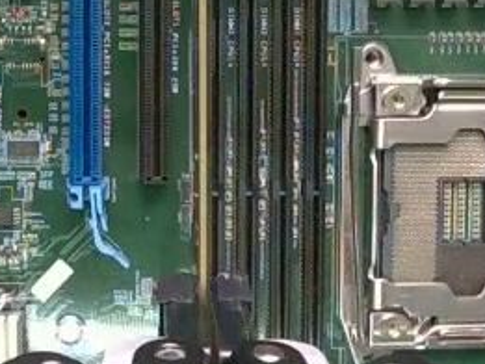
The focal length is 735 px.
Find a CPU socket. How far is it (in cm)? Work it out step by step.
Pixel: (459, 207)
Edge pixels: (463, 77), (463, 346)
Span in the image = 346 − 77 = 269 px
Real span ≈ 8.3 cm
Depth = focal length × real span ÷ span in the image = 735 × 8.3 ÷ 269 = 22.7 cm
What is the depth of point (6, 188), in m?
0.221
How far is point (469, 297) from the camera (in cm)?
22.2
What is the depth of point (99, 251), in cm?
22.2
